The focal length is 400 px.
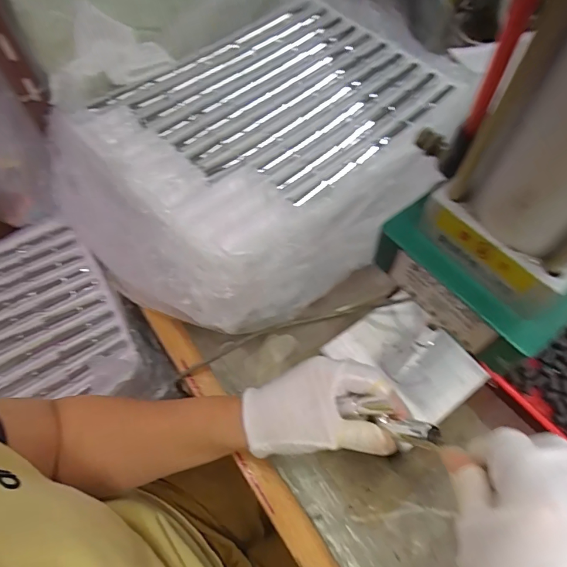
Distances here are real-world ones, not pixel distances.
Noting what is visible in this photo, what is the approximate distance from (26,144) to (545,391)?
2.263 feet

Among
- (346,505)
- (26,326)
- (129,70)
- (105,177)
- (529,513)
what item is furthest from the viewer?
(26,326)

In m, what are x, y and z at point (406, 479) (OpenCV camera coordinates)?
(0.122, 0.195, 0.392)

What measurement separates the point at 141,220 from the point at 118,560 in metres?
0.278

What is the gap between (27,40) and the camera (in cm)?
47.5

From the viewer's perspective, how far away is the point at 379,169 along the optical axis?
0.442 metres

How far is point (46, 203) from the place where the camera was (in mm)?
612

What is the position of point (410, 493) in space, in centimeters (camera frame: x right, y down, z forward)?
(12.4, 20.4, 38.5)

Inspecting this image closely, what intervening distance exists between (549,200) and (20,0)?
0.595 m

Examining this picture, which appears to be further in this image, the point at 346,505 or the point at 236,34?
the point at 236,34

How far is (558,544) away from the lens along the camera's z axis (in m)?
0.158

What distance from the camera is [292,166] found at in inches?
17.24

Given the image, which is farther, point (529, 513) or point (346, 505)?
point (346, 505)

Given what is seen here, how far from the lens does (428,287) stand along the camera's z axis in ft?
0.710

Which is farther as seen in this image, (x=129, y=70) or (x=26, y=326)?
(x=26, y=326)

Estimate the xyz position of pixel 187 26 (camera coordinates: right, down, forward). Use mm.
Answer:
(-143, -386, 591)

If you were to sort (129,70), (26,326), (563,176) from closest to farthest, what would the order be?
1. (563,176)
2. (129,70)
3. (26,326)

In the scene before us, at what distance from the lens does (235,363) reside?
44.1cm

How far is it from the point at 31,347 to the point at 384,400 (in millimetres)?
478

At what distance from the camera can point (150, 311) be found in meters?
0.443

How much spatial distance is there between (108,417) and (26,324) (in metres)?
0.286

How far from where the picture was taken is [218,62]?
0.517 metres

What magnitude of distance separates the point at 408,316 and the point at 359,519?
8.14 inches
